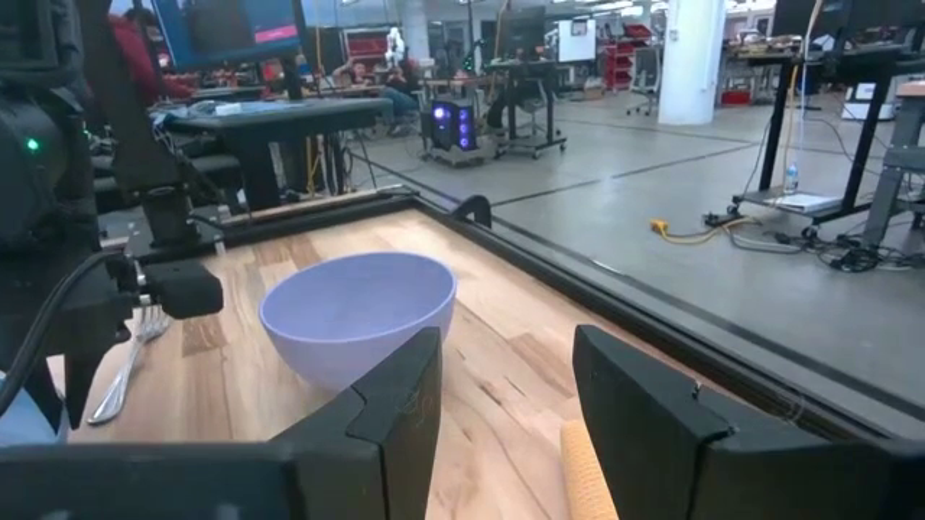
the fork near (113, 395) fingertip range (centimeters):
41
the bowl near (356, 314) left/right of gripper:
left
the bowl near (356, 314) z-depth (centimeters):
42
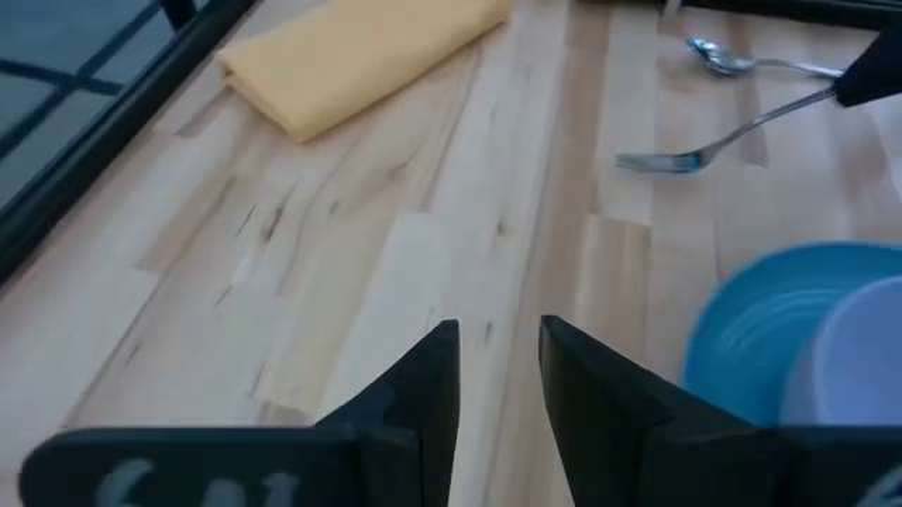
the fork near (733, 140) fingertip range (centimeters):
35
